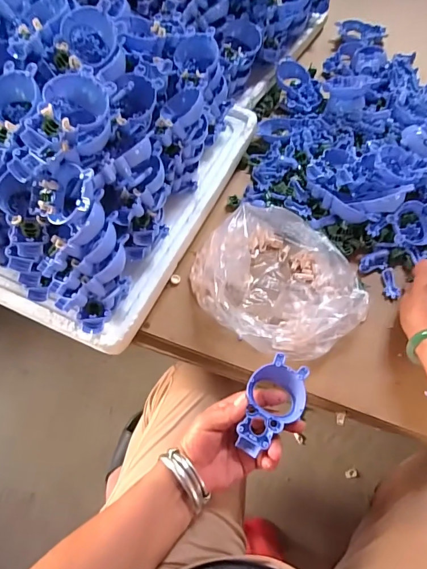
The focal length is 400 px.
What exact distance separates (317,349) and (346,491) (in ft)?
1.646

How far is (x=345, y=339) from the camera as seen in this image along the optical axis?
1.595 feet

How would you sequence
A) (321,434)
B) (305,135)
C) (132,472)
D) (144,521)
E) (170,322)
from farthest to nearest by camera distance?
1. (321,434)
2. (305,135)
3. (170,322)
4. (132,472)
5. (144,521)

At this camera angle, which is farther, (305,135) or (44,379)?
(44,379)

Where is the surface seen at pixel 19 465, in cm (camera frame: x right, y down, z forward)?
(-39.7, 36.9, 81.1)

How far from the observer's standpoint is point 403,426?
43.1cm

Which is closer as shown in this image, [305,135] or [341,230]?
[341,230]

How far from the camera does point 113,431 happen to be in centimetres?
84.9

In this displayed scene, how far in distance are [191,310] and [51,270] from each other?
0.176m

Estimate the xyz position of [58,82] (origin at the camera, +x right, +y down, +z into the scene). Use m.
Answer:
(-0.152, -0.198, 0.389)

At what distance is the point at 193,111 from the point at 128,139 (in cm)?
8.7

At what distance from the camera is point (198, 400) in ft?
1.584

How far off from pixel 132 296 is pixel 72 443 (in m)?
0.531

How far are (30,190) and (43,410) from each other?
60.6 cm

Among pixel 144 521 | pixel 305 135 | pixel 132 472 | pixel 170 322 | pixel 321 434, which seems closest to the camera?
pixel 144 521

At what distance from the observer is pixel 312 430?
0.865 m

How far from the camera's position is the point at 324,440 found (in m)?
0.855

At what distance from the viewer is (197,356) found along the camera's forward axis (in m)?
0.487

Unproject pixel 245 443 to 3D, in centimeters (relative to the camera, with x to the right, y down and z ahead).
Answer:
(3.3, 16.1, 40.4)

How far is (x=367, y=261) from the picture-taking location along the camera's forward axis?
0.524m

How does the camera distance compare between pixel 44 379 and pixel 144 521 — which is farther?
pixel 44 379

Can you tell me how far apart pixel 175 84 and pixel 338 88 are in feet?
0.892

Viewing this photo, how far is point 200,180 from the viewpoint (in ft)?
1.842
